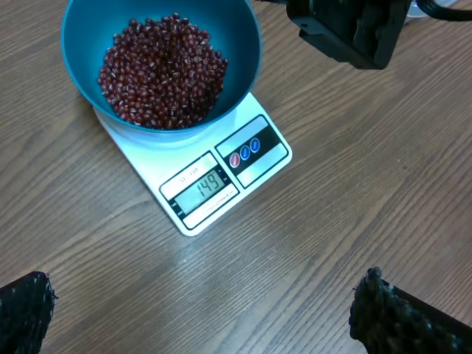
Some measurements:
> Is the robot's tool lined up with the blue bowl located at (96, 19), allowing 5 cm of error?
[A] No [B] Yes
[A] No
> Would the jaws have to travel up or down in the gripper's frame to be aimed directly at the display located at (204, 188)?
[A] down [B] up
[A] down
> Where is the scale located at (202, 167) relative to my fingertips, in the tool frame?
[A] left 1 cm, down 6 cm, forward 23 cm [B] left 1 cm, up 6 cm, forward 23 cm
[A] left 1 cm, down 6 cm, forward 23 cm
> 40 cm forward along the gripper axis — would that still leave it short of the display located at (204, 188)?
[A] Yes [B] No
[B] No
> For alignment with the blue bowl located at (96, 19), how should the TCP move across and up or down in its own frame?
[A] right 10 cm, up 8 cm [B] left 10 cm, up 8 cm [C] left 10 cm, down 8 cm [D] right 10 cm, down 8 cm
[B] left 10 cm, up 8 cm
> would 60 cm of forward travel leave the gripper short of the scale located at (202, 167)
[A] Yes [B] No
[B] No
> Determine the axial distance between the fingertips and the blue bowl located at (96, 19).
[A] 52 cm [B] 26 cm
[B] 26 cm
